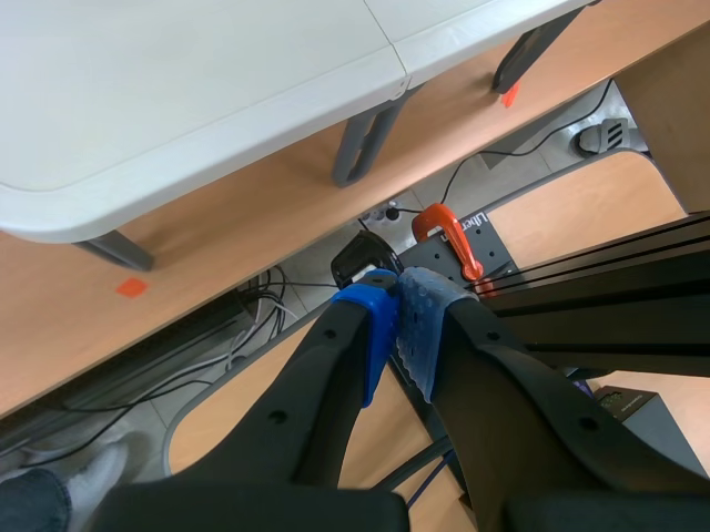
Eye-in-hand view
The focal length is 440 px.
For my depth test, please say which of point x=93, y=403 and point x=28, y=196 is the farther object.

point x=93, y=403

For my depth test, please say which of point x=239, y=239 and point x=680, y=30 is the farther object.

point x=680, y=30

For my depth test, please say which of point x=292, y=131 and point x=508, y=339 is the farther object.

point x=292, y=131

